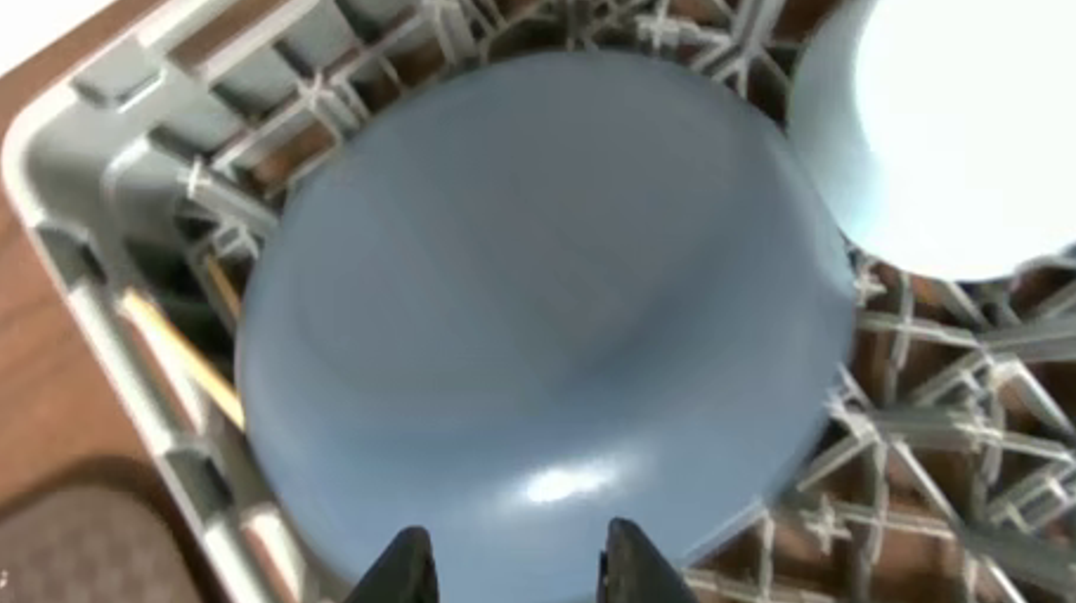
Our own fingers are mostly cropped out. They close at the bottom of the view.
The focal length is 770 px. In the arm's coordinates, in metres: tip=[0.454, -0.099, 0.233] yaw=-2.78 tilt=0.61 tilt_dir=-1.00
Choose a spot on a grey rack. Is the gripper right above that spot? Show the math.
Grey rack: at (966, 592)
Spot straight below the gripper: (555, 519)
Offset right in the image ≈ 0.145 m
Offset up in the image ≈ -0.038 m
Image right, in the arm's axes = (cos(yaw), sin(yaw)) = (cos(-2.78), sin(-2.78)) = (-0.935, -0.354)
Image up, in the arm's axes = (-sin(yaw), cos(yaw)) = (0.354, -0.935)
Move = offset right × image right + offset up × image up = 0.145 × (-0.935, -0.354) + (-0.038) × (0.354, -0.935) = (-0.149, -0.016) m
Target = tip + move = (0.454, -0.099) + (-0.149, -0.016) = (0.305, -0.115) m
Length of the move = √((-0.149)² + (-0.016)²) = 0.150 m
Lined up (within 0.02 m)? 0.150 ≥ 0.02, so no
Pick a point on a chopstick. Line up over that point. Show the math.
Chopstick: at (140, 310)
Spot straight below the gripper: (555, 519)
Offset right in the image ≈ -0.158 m
Offset up in the image ≈ 0.063 m
Image right, in the arm's axes = (cos(yaw), sin(yaw)) = (cos(-2.78), sin(-2.78)) = (-0.935, -0.354)
Image up, in the arm's axes = (-sin(yaw), cos(yaw)) = (0.354, -0.935)
Move = offset right × image right + offset up × image up = -0.158 × (-0.935, -0.354) + 0.063 × (0.354, -0.935) = (0.170, -0.003) m
Target = tip + move = (0.454, -0.099) + (0.170, -0.003) = (0.624, -0.102) m
Length of the move = √(0.170² + (-0.003)²) = 0.170 m
Already lined up (within 0.02 m)? 0.170 ≥ 0.02, so no
